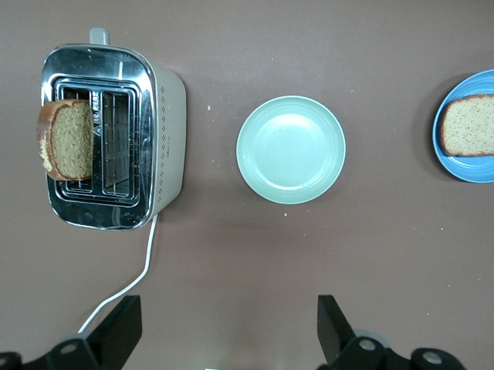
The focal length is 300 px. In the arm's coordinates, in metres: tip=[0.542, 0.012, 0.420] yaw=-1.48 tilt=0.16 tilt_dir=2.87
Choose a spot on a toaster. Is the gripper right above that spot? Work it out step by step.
Toaster: at (136, 96)
Spot straight below the gripper: (256, 168)
Gap right in the image ~ -0.147 m
Gap up in the image ~ 0.126 m
Image right, in the arm's axes = (cos(yaw), sin(yaw)) = (cos(-1.48), sin(-1.48)) = (0.091, -0.996)
Image up, in the arm's axes = (-sin(yaw), cos(yaw)) = (0.996, 0.091)
Move = gap right * image right + gap up * image up = -0.147 * (0.091, -0.996) + 0.126 * (0.996, 0.091) = (0.112, 0.158) m
Goal = tip + move = (0.542, 0.012) + (0.112, 0.158) = (0.654, 0.170) m
Distance to move = sqrt(0.112**2 + 0.158**2) = 0.194 m
Lined up (within 0.02 m)? 0.194 >= 0.02, so no
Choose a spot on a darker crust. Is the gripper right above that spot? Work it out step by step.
Darker crust: at (49, 112)
Spot straight below the gripper: (256, 168)
Gap right in the image ~ -0.238 m
Gap up in the image ~ 0.109 m
Image right, in the arm's axes = (cos(yaw), sin(yaw)) = (cos(-1.48), sin(-1.48)) = (0.091, -0.996)
Image up, in the arm's axes = (-sin(yaw), cos(yaw)) = (0.996, 0.091)
Move = gap right * image right + gap up * image up = -0.238 * (0.091, -0.996) + 0.109 * (0.996, 0.091) = (0.087, 0.247) m
Goal = tip + move = (0.542, 0.012) + (0.087, 0.247) = (0.629, 0.259) m
Distance to move = sqrt(0.087**2 + 0.247**2) = 0.262 m
Lined up (within 0.02 m)? 0.262 >= 0.02, so no
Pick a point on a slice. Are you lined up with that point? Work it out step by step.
Slice: at (64, 119)
Spot straight below the gripper: (256, 168)
Gap right in the image ~ -0.230 m
Gap up in the image ~ 0.099 m
Image right, in the arm's axes = (cos(yaw), sin(yaw)) = (cos(-1.48), sin(-1.48)) = (0.091, -0.996)
Image up, in the arm's axes = (-sin(yaw), cos(yaw)) = (0.996, 0.091)
Move = gap right * image right + gap up * image up = -0.230 * (0.091, -0.996) + 0.099 * (0.996, 0.091) = (0.078, 0.238) m
Goal = tip + move = (0.542, 0.012) + (0.078, 0.238) = (0.620, 0.250) m
Distance to move = sqrt(0.078**2 + 0.238**2) = 0.250 m
Lined up (within 0.02 m)? 0.250 >= 0.02, so no
